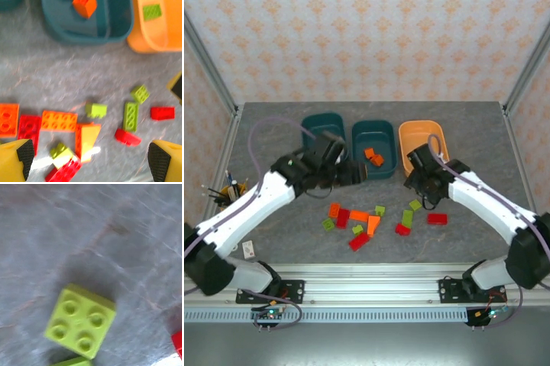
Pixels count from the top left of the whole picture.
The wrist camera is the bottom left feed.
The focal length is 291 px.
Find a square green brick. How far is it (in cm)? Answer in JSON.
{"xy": [80, 321], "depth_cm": 16.4}
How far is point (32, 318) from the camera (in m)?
0.191
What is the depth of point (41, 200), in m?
0.177
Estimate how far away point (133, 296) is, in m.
0.175
